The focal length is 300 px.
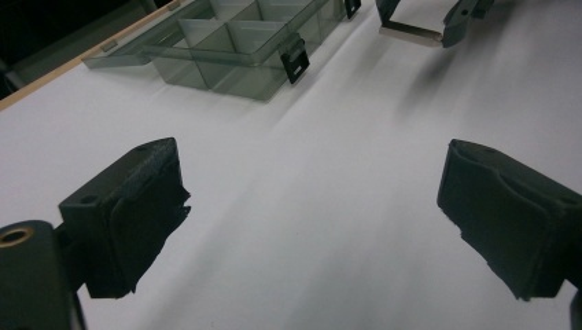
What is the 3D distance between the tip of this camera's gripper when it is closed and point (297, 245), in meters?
0.054

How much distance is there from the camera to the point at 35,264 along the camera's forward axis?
0.051 m

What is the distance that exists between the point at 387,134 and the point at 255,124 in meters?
0.094

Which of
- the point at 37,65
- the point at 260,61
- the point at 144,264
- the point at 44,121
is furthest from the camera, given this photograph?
the point at 37,65

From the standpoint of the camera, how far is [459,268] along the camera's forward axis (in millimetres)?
126

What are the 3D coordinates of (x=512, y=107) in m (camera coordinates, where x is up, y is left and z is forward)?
(0.035, -0.138, 0.183)

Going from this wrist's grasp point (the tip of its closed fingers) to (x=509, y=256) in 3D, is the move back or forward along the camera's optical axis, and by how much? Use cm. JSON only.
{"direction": "back", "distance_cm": 4.3}

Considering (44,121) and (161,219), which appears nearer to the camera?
(161,219)

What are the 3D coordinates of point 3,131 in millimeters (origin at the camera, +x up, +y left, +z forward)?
(33, 284, 293)

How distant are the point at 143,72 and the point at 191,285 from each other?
26.3 centimetres

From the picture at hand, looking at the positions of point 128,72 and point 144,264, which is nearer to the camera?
point 144,264

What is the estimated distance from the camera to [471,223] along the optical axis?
0.079m

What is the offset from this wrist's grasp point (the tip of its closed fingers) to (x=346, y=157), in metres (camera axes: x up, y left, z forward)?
(0.007, -0.024, 0.071)

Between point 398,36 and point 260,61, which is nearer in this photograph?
point 398,36

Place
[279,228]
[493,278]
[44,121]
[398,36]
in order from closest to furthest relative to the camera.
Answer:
[493,278], [279,228], [398,36], [44,121]

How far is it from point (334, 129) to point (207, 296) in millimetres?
125

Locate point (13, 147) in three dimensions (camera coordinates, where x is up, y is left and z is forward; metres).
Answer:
(0.016, 0.252, 0.268)

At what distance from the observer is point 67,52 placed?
1.417 meters

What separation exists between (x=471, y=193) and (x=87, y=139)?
0.285m

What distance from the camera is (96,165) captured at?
226mm

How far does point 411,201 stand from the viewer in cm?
15.3

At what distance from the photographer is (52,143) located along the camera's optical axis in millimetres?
260

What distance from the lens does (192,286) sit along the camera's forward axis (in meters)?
0.144

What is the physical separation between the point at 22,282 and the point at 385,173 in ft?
0.507

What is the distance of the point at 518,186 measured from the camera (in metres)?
0.066

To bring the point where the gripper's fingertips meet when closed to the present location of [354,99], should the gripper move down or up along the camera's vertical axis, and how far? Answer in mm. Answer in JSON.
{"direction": "up", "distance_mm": 50}

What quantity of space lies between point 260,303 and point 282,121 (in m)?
0.126
